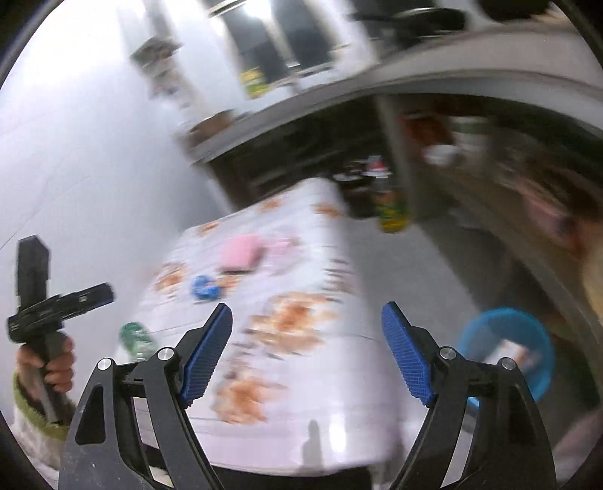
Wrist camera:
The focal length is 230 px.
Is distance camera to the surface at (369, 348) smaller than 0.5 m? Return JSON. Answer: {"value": true}
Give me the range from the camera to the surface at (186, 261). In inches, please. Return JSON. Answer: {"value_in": 25.4}
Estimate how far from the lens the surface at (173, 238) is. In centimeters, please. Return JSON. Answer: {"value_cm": 82.3}
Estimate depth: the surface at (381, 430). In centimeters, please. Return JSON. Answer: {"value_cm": 16.7}
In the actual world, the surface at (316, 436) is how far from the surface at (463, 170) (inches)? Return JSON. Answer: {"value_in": 31.5}
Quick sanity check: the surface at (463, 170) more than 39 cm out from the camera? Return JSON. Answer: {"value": true}
